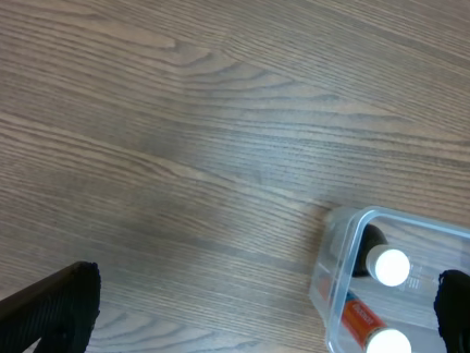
1. Tell me which of the white cap at (387, 262) and the container at (441, 245) sits nearer to the lens.
the white cap
2. From this photo, how wide is the white cap at (387, 262) in meters?
0.03 meters
